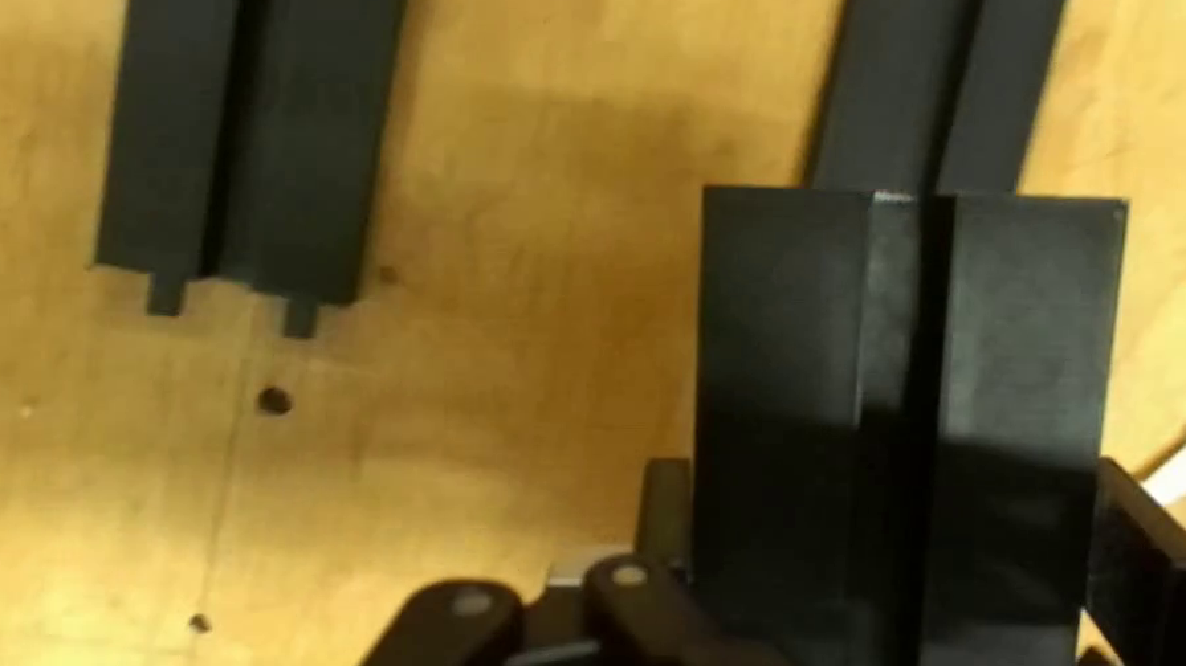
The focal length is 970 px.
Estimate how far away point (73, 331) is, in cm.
26.8
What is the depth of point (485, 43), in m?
0.273
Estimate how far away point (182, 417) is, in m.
0.277
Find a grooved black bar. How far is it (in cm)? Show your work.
Location: (1036, 245)
Edge pixels: (936, 451), (1096, 464)
Apparent span = sqrt((1096 - 936)**2 + (464 - 451)**2) = 161 px
Actual span ~ 2.4 cm
Depth = focal length * actual span / apparent span = 970 * 2.4 / 161 = 14.5 cm
